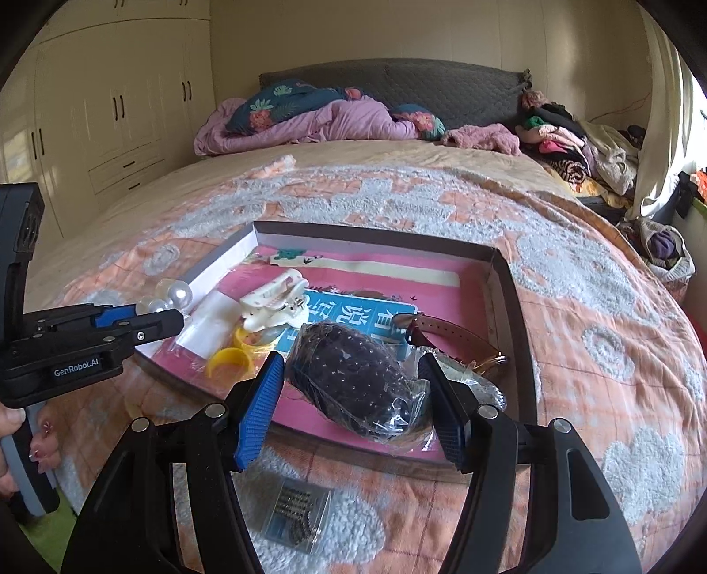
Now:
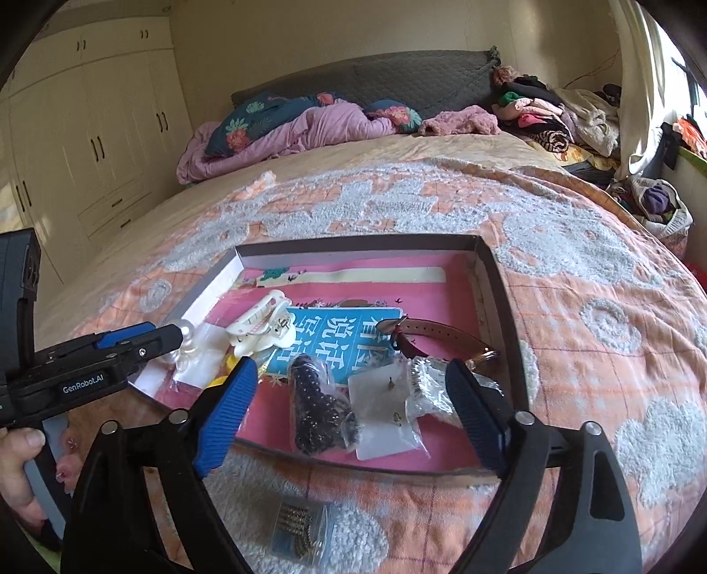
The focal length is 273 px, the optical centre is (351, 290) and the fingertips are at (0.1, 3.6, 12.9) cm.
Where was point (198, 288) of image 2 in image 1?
[212, 256]
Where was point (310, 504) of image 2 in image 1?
[311, 489]
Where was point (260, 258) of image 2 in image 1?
[276, 237]
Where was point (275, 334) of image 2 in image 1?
[290, 313]
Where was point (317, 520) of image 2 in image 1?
[320, 506]
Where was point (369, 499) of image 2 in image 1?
[371, 488]
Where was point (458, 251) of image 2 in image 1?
[474, 260]
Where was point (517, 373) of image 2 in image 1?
[525, 380]
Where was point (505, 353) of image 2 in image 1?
[514, 363]
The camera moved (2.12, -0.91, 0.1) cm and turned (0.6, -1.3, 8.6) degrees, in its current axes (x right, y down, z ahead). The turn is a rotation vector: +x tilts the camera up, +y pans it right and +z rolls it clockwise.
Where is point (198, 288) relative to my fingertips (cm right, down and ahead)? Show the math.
Same point in image 1: (212, 256)
Lens distortion: too large to triangulate
Depth ≈ 27.5 cm
Right of the camera ≈ -17.3 cm
Down from the camera ≈ -0.2 cm
From the fingertips = (right, down, depth) - fingertips = (-17.3, -0.2, 27.5) - (0.1, 3.6, 12.9) = (-17.4, -3.8, 14.6) cm
Between the fingers? no
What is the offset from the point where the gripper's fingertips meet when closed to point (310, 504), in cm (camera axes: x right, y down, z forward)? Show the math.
Same point in image 1: (311, 489)
Lens distortion: too large to triangulate
Depth ≈ 11.5 cm
Right of the camera ≈ -2.3 cm
Down from the camera ≈ 11.9 cm
From the fingertips = (right, down, depth) - fingertips = (-2.3, 11.9, 11.5) - (0.1, 3.6, 12.9) = (-2.4, 8.3, -1.4) cm
Between the fingers? no
